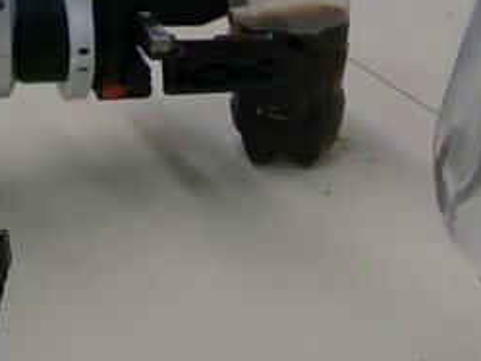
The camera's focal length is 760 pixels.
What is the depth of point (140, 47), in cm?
36.4
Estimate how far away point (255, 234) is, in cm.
35.3
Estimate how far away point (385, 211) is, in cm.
36.4
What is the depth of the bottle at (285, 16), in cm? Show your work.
Physical span ≈ 5.8 cm
Opposite edges: (230, 16), (348, 16)
Span in pixels = 348 - 230 = 118 px
Depth = focal length * physical span / span in pixels = 760 * 5.8 / 118 = 37.4 cm
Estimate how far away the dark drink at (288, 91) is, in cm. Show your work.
Physical span ≈ 8.1 cm
Opposite edges: (288, 2), (288, 159)
Span in pixels = 159 - 2 = 157 px
Depth = focal length * physical span / span in pixels = 760 * 8.1 / 157 = 39.2 cm
